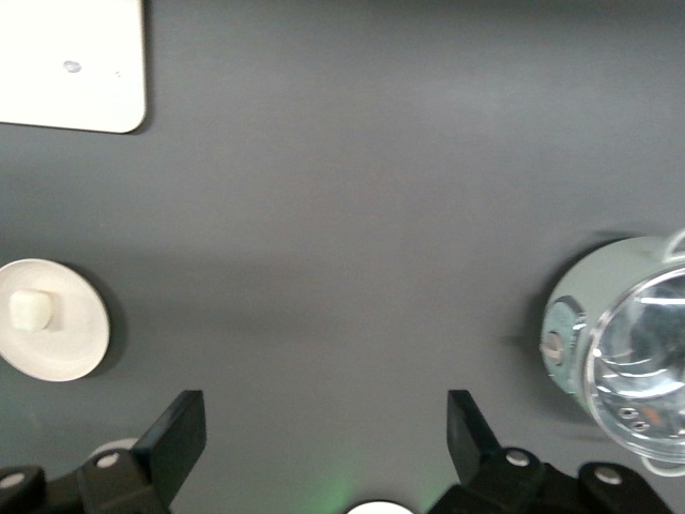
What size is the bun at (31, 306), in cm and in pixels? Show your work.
Actual size ≈ 6.0 cm
Opposite edges: (31, 290), (31, 331)
Size in pixels = 331 - 290 = 41 px
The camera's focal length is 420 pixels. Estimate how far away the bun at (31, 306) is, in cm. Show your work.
Distance = focal length * actual size / size in pixels = 420 * 6.0 / 41 = 61.5 cm
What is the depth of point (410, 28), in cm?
51.0
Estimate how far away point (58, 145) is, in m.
0.579
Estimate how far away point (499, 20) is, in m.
0.501
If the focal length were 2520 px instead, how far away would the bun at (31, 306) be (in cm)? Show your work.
Distance = focal length * actual size / size in pixels = 2520 * 6.0 / 41 = 368.8 cm
